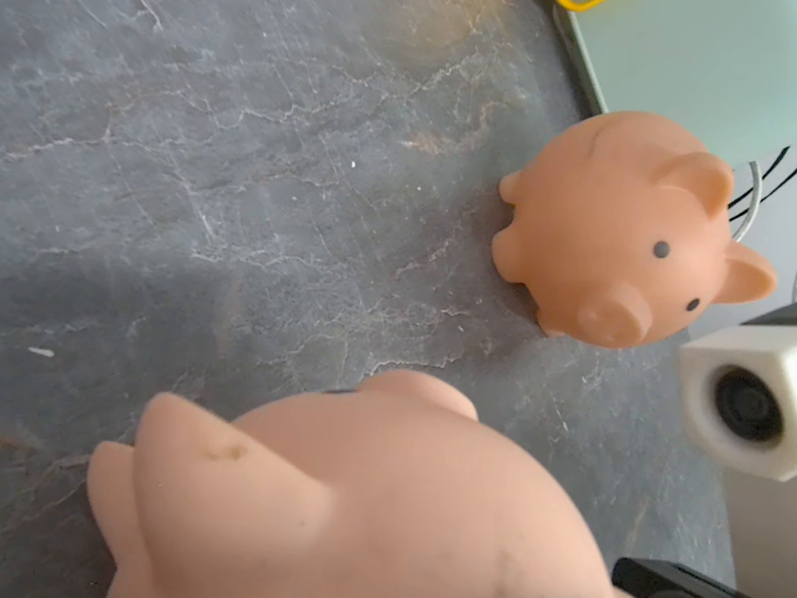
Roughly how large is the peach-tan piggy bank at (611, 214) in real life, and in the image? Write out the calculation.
Actual size ≈ 10.8 cm
Endpoints: (574, 126), (663, 337)
Size in the image = sqrt((663 - 574)^2 + (337 - 126)^2) = 229 px
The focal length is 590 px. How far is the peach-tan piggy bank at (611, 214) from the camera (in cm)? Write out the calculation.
Distance from the camera = focal length * actual size / size in the image = 590 * 10.8 / 229 = 27.8 cm
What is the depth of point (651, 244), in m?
0.26
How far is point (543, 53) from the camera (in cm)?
47.0
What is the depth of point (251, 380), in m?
0.18
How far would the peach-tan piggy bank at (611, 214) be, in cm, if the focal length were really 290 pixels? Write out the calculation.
Distance from the camera = focal length * actual size / size in the image = 290 * 10.8 / 229 = 13.7 cm
